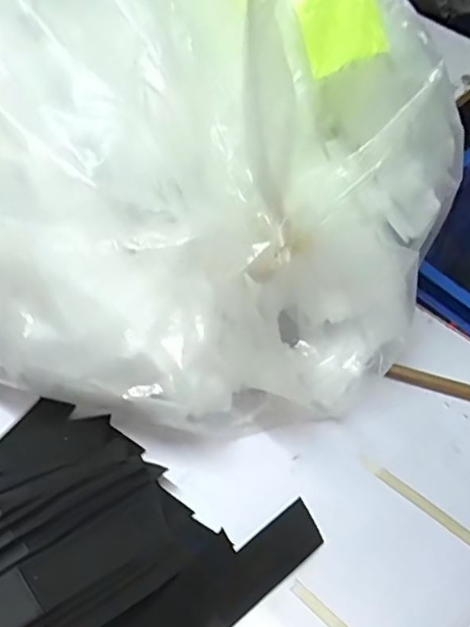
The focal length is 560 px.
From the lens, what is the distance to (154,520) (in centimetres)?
38.1

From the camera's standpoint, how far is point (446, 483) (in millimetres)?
426

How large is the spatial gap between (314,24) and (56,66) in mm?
166

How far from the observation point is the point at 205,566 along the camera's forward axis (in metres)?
0.369

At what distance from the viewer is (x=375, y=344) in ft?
1.533

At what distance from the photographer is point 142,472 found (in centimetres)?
41.6

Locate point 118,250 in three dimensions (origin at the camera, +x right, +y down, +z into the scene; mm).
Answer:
(-76, -37, 393)

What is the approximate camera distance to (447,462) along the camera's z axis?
0.438 meters

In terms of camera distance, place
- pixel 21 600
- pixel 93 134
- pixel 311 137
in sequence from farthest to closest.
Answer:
pixel 311 137 > pixel 93 134 > pixel 21 600

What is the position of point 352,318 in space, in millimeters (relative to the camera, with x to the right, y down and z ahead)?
(97, 7, 465)

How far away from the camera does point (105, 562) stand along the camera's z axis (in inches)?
13.98

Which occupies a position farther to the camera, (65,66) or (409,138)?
(409,138)

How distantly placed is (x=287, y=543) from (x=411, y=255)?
0.240 meters

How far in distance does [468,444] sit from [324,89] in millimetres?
294

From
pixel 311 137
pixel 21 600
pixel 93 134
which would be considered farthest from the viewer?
pixel 311 137

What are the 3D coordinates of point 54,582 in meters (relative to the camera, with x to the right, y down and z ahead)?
(-0.118, 0.175, 0.342)

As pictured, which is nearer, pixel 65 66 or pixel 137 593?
pixel 137 593

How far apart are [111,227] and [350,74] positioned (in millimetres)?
196

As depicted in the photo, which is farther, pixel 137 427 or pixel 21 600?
pixel 137 427

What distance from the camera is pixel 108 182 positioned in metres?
0.387

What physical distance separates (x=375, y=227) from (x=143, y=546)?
29.3cm

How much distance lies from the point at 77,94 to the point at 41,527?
0.281 m

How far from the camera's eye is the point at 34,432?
1.472 ft
